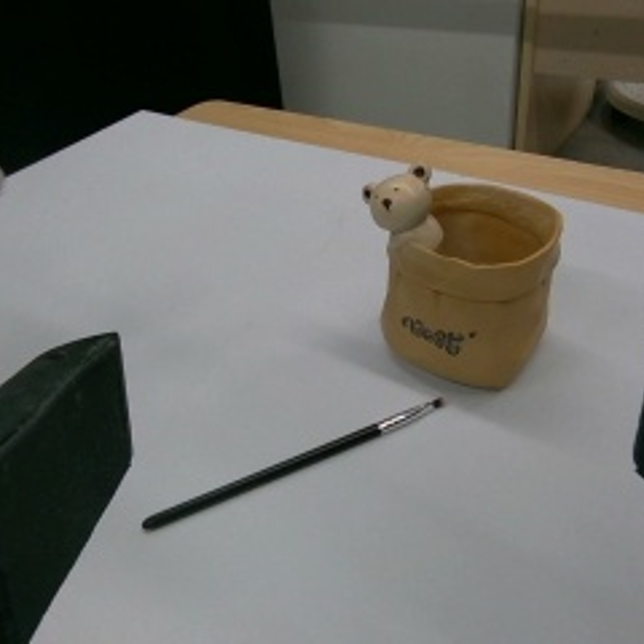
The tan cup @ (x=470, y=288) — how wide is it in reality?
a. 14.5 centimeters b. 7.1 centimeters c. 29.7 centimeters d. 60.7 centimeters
b. 7.1 centimeters
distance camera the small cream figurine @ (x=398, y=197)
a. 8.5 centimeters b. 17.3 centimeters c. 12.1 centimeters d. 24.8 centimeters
d. 24.8 centimeters
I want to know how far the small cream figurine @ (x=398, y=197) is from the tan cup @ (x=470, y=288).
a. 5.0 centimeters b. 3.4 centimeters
a. 5.0 centimeters
